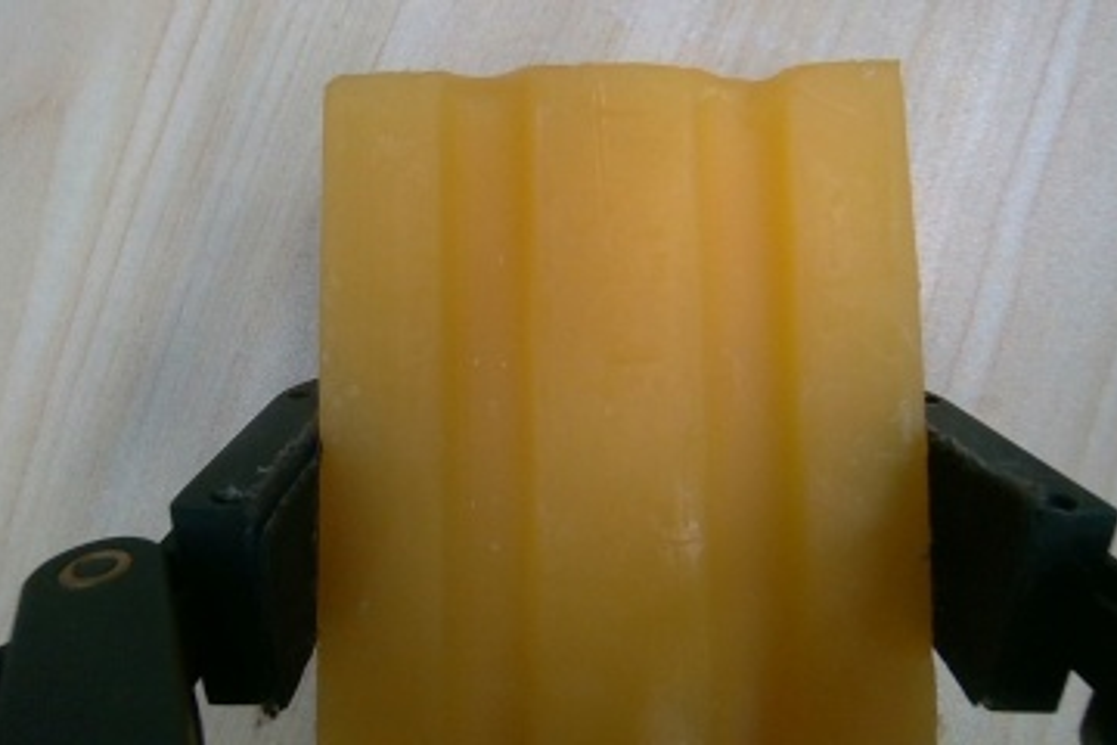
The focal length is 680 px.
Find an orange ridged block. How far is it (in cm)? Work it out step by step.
Pixel: (622, 507)
Edges: (324, 403), (919, 403)
Size in the image = 919 - 324 = 595 px
True size ~ 6.6 cm
Distance = focal length * true size / size in the image = 680 * 6.6 / 595 = 7.5 cm
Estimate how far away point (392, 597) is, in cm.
7.2
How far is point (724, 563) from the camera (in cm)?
7.1
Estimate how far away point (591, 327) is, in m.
0.072
